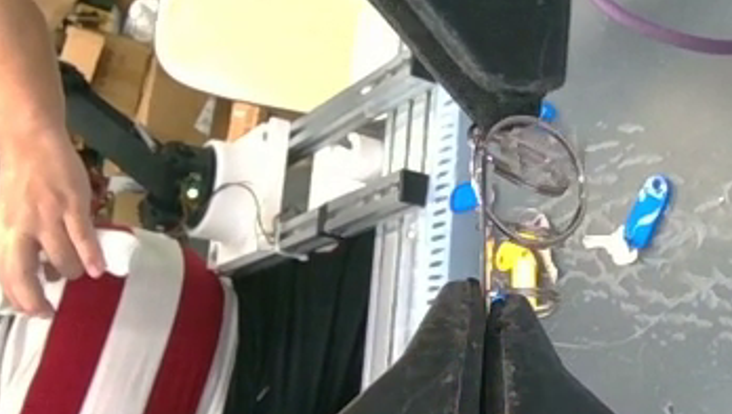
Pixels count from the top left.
[request] Can you tell how far the spot at (x=417, y=228) is from the camera (cm)?
[reply] around 79.0 cm
[request] the spot at (x=91, y=406) further from lens than the spot at (x=693, y=190)
True or false?
[reply] true
[request] Roughly how far is the spot at (x=644, y=57) from the spot at (x=577, y=312) in the actual scene (cm)?
[reply] around 17.4 cm
[request] From where this photo was taken, how far away is the spot at (x=263, y=99) (cm)?
[reply] around 182.6 cm
